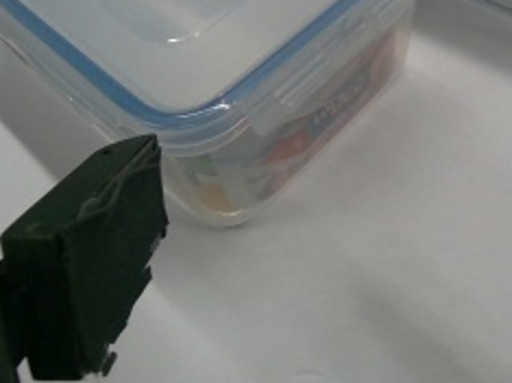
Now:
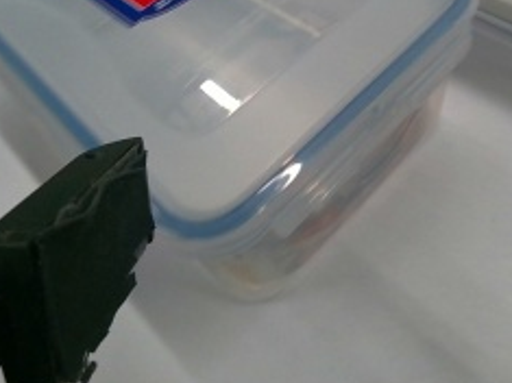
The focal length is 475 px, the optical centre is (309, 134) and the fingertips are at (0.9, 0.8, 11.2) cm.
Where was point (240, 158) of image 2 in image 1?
[215, 63]
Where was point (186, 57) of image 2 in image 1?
out of view
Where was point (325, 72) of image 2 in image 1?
out of view
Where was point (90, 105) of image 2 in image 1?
[69, 23]
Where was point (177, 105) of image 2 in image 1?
[154, 20]
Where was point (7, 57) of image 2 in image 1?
out of view
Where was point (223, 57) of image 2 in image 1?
out of view
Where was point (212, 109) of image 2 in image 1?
[188, 23]
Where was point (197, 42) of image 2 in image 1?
out of view
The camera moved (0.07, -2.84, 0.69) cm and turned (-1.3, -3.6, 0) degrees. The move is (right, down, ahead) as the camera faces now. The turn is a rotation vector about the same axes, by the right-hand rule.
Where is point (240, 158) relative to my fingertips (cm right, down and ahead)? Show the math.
Match in image 1: (215, 63)
Lens distortion: small
With the camera's turn undone = (215, 63) rotated by (1.3, 3.6, 0) degrees = (245, 53)
Disparity in y = 53 - 158 = -105 px
Pixels from centre = 53 - 134 = -81 px
Depth = (focal length * move down - pixels from centre * move ahead) / disparity = (475 * (-2.84) - (-81) * 0.69) / (-105) = (-1349 - (-55.89)) / (-105) = -1293.11 / (-105) = 12.3 cm
Right of the camera = (x - centre x) * depth / focal length = (240 - 309) * 12.3 / 475 = -1.8 cm
Down from the camera = (y - centre y) * depth / focal length = (158 - 134) * 12.3 / 475 = 0.6 cm
Offset = (right, down, depth) - fingertips = (-1.8, 0.6, 12.3) - (0.9, 0.8, 11.2) = (-2.7, -0.2, 1.1) cm
Would closing now pinch that exact spot? maybe
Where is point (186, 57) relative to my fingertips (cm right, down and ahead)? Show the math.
Match in image 1: out of view, so can't triangulate
Estimated depth ≈ 14.2 cm
Right of the camera = (x - centre x) * depth / focal length = (186 - 309) * 14.2 / 475 = -3.7 cm
Down from the camera = (y - centre y) * depth / focal length = (57 - 134) * 14.2 / 475 = -2.3 cm
Offset = (right, down, depth) - fingertips = (-3.7, -2.3, 14.2) - (0.9, 0.8, 11.2) = (-4.6, -3.1, 3.0) cm
Would closing now pinch that exact spot? no
